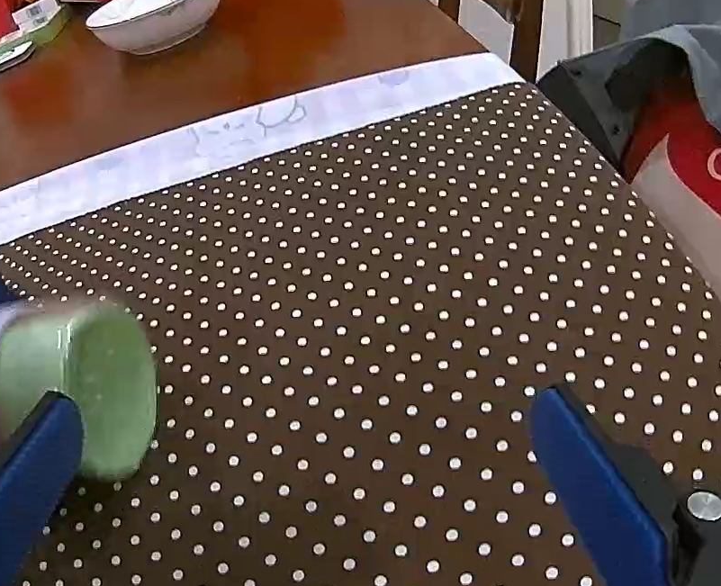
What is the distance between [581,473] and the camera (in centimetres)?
9.5

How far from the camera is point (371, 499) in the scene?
0.183m

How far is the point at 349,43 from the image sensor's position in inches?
17.49

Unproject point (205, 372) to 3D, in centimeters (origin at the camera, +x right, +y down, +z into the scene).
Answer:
(-6.6, 3.5, 23.1)

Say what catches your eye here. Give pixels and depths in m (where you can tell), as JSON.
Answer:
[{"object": "wooden table", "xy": [304, 32], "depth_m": 0.487}, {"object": "cup", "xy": [33, 391]}, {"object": "white bowl", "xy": [155, 13], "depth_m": 0.486}]

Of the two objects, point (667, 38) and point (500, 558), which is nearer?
point (500, 558)

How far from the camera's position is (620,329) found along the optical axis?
0.209 meters

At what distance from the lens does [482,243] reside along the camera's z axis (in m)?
0.255

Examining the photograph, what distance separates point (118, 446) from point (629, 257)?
0.751 feet

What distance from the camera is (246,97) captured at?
40.5 cm

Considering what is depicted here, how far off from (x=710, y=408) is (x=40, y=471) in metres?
0.211

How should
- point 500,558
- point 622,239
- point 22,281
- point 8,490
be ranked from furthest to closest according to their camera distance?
point 22,281 > point 622,239 > point 500,558 > point 8,490

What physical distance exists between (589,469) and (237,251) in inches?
8.87

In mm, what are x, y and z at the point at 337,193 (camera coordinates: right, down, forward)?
(-13, -54, 300)

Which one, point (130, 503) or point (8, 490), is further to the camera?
point (130, 503)

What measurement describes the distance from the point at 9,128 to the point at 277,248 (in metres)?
0.419

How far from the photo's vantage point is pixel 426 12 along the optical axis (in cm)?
47.5

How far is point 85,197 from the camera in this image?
35.0 centimetres
